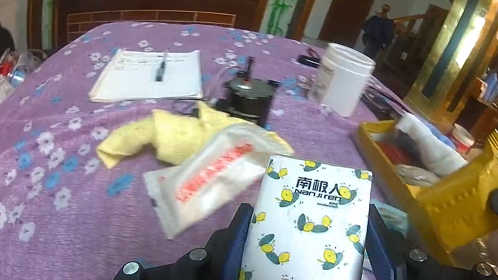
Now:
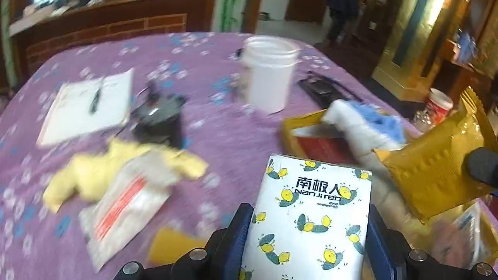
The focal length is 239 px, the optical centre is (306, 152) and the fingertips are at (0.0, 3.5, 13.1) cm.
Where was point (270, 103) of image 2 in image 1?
[342, 107]
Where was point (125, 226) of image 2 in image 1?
[213, 194]
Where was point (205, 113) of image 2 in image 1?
[284, 104]
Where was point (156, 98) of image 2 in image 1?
[247, 77]
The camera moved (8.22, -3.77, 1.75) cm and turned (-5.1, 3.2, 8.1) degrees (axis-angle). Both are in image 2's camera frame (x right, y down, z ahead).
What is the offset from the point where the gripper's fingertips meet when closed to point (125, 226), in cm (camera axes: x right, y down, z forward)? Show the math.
Match in image 1: (213, 194)
Lens distortion: too large to triangulate
Estimated depth ≈ 16.2 cm
Right of the camera ≈ -16.4 cm
Down from the camera ≈ 6.7 cm
From the fingertips = (right, down, depth) − fingertips = (-16.4, 6.7, 16.2) − (0.0, 3.5, 13.1) = (-16.4, 3.2, 3.1) cm
Between the fingers? no
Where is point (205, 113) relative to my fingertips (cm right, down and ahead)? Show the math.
Match in image 1: (284, 104)
Lens distortion: too large to triangulate
Estimated depth ≈ 32.2 cm
Right of the camera ≈ -14.6 cm
Down from the camera ≈ -5.6 cm
From the fingertips = (right, down, depth) − fingertips = (-14.6, -5.6, 32.2) − (0.0, 3.5, 13.1) = (-14.6, -9.1, 19.1) cm
Between the fingers? no
